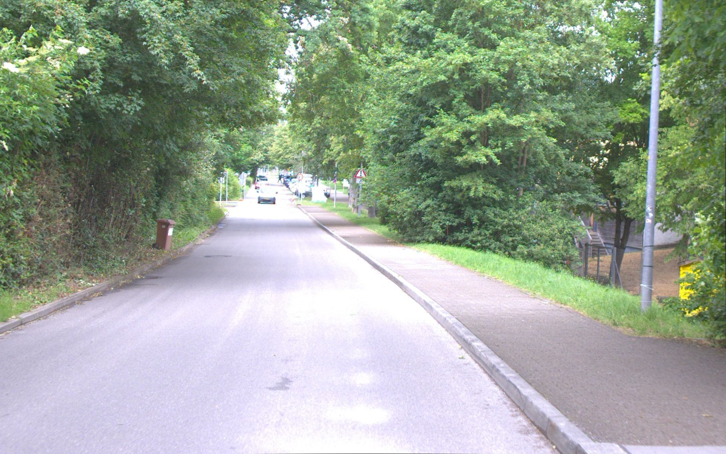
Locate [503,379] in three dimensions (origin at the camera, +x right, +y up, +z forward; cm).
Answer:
(128, -140, 1161)

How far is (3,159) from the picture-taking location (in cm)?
1859

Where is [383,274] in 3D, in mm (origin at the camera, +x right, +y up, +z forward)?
(539, -1243, 31095)

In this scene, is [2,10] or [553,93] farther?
[553,93]

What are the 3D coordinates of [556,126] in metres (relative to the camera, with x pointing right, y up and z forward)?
(6.53, 3.18, 43.11)

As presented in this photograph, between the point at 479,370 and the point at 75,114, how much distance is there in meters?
11.1

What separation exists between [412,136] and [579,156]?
5837mm

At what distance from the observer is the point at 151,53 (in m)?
23.9

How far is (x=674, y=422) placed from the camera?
890 cm

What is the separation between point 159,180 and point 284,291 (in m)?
8.82

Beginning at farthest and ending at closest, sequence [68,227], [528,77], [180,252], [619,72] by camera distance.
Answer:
[619,72] > [528,77] > [180,252] > [68,227]

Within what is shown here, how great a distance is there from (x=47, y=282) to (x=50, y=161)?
2.00 meters

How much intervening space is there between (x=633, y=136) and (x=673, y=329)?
40.8 metres

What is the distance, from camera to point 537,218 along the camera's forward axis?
144ft

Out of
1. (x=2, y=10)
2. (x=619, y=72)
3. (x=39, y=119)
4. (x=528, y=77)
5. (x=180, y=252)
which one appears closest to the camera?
(x=39, y=119)

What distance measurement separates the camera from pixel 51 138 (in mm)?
19744

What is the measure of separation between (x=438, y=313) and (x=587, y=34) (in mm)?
27805

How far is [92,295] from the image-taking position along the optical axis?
22.0m

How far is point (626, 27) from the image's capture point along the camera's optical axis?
2130 inches

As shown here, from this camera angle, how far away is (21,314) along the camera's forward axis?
17.0 meters

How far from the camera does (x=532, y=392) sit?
1024cm

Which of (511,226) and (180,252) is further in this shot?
(511,226)
